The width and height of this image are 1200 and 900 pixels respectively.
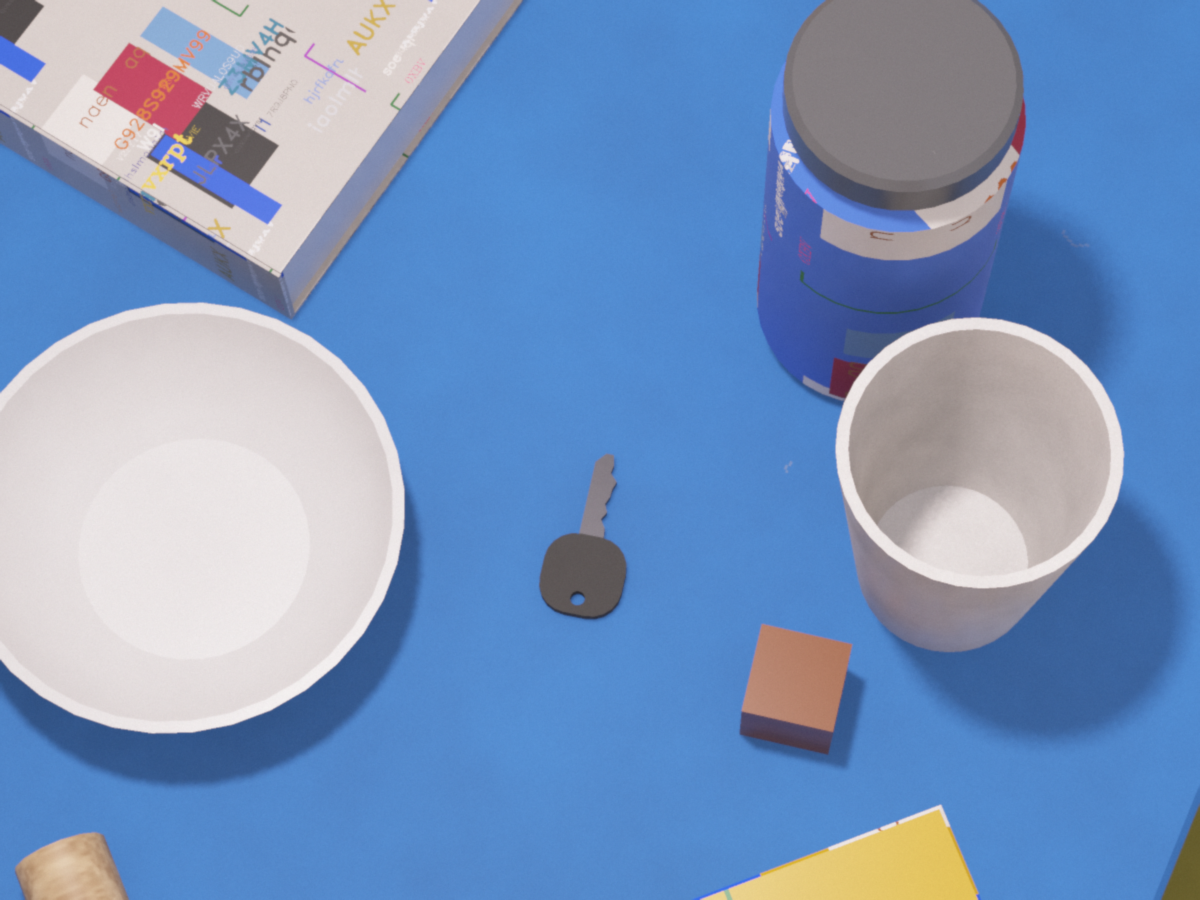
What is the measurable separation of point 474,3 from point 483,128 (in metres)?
0.04

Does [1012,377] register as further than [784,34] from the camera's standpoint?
No

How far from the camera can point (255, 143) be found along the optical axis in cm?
87.3

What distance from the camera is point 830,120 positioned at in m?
0.75

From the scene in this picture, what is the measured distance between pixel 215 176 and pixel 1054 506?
0.25 m

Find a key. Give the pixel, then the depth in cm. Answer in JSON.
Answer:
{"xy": [586, 558], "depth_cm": 86.2}

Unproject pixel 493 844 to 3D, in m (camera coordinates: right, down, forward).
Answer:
(-0.028, 0.105, 0.839)

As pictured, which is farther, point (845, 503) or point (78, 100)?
point (78, 100)

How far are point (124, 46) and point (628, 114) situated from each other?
0.477ft

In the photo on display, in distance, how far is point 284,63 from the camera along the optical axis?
882 millimetres

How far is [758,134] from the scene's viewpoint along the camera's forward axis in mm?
907

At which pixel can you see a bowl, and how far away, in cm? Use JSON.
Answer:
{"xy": [189, 517], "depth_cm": 86.7}

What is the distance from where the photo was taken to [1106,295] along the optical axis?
88.8cm

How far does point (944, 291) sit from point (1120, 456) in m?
0.07

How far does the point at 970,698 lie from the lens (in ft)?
2.79

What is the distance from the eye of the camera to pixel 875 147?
746 millimetres

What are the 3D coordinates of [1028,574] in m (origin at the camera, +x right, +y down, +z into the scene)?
(0.104, 0.030, 0.763)

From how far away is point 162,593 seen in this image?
0.86m
